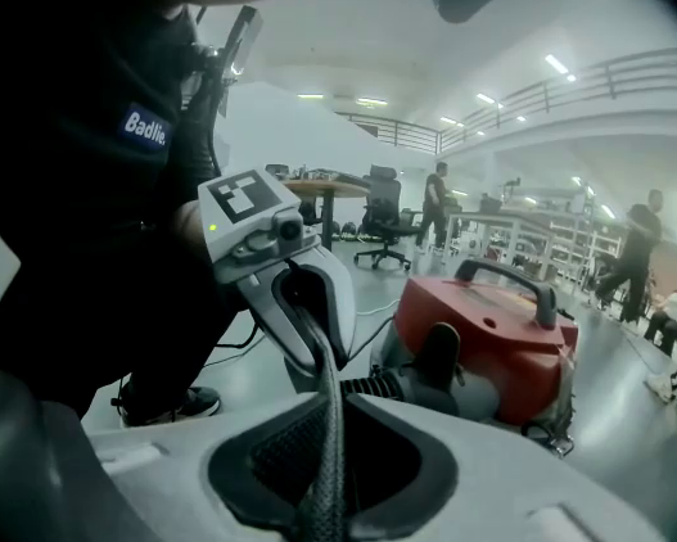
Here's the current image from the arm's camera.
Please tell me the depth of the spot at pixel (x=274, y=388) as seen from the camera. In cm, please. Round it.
49
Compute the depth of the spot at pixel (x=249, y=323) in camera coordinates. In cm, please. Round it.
83
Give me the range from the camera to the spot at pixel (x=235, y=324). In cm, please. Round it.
82
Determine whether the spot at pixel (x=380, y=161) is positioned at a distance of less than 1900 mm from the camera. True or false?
false
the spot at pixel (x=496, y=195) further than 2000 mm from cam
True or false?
true
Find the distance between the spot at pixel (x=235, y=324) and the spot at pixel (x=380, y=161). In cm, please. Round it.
449
